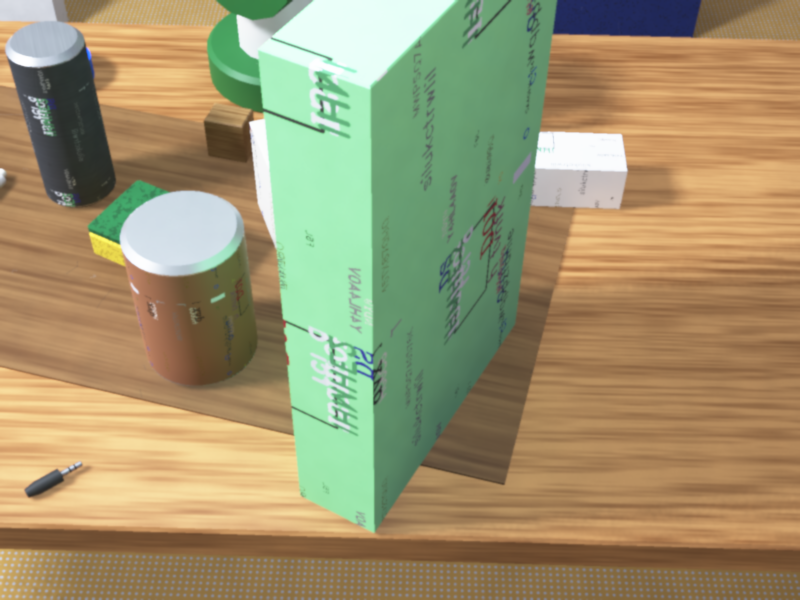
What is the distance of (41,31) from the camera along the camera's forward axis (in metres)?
0.77

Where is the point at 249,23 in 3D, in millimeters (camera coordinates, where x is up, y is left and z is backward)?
(224, 122, -901)

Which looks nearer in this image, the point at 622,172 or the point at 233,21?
the point at 622,172

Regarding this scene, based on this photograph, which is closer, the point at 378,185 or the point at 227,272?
the point at 378,185

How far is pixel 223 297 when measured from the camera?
2.210 ft

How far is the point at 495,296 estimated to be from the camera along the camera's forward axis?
69.3cm

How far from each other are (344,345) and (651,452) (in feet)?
0.82

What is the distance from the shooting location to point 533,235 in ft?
2.72

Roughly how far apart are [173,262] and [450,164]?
199mm

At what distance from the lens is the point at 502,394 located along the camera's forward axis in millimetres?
724

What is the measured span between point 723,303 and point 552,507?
21.8 cm

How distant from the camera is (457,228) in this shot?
0.58 metres

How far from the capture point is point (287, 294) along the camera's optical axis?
53.8 centimetres

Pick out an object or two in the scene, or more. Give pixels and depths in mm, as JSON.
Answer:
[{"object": "box", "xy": [397, 222], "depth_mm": 499}, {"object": "block", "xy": [229, 132], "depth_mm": 862}]

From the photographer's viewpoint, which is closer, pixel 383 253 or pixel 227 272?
pixel 383 253

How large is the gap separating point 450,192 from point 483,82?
0.182 ft

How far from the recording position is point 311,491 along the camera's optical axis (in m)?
0.66

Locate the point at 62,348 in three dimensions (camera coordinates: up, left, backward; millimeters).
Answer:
(-32, 226, -746)
